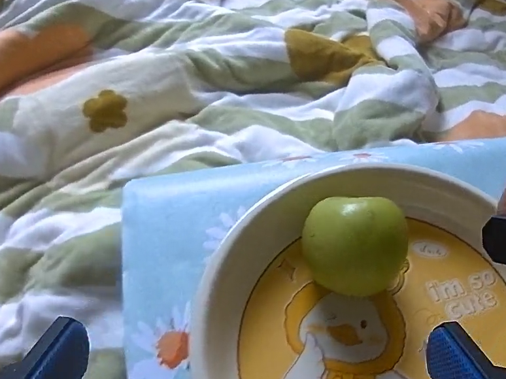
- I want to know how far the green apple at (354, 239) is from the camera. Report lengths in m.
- Roughly 0.175 m.
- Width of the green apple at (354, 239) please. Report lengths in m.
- I'd put it at 0.050 m.
